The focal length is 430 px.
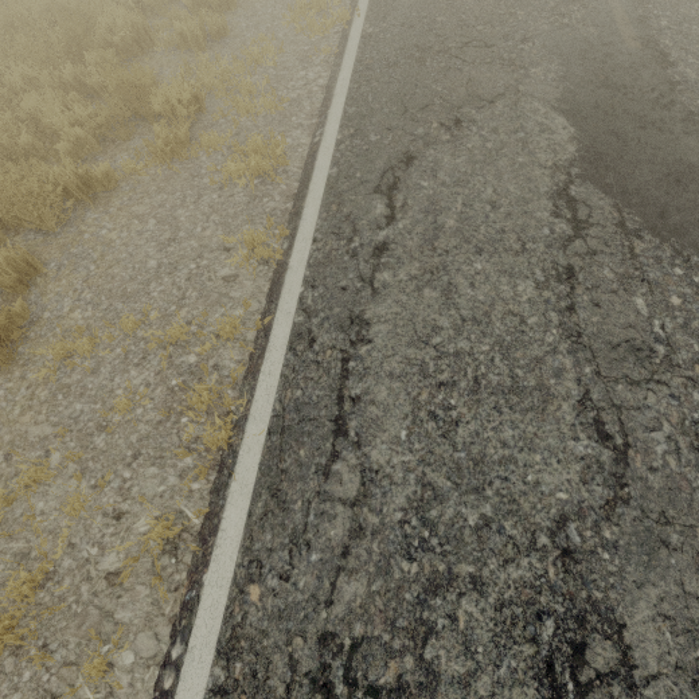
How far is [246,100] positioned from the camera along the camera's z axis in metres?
5.47

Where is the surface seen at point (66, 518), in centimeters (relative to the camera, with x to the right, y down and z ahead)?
(-194, 117, 315)

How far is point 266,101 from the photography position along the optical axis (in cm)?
549

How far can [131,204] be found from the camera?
484cm

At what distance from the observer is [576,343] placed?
10.2 feet

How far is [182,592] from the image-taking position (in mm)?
2778

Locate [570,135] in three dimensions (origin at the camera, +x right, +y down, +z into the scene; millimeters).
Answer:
(2353, -2271, 4366)

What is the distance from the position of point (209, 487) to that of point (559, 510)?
7.64 feet

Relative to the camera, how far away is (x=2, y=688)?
268 cm

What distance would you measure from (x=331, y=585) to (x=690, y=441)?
2457 mm

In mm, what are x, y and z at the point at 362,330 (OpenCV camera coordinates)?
(115, -156, 3458)

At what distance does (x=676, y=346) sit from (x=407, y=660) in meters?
2.79

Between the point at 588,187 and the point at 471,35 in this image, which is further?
the point at 471,35

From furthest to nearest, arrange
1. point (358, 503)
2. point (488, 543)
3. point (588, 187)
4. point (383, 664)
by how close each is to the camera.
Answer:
point (588, 187)
point (358, 503)
point (488, 543)
point (383, 664)

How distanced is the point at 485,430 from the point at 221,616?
6.47 feet

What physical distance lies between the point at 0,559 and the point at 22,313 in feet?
6.83

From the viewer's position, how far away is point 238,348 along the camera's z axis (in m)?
3.68

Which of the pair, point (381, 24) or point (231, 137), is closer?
point (231, 137)

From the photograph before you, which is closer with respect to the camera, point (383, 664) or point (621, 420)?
point (383, 664)

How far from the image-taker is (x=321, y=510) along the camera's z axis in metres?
2.79

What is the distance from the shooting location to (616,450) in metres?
2.69

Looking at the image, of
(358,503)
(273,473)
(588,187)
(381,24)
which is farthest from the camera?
(381,24)

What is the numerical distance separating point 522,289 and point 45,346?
412 cm
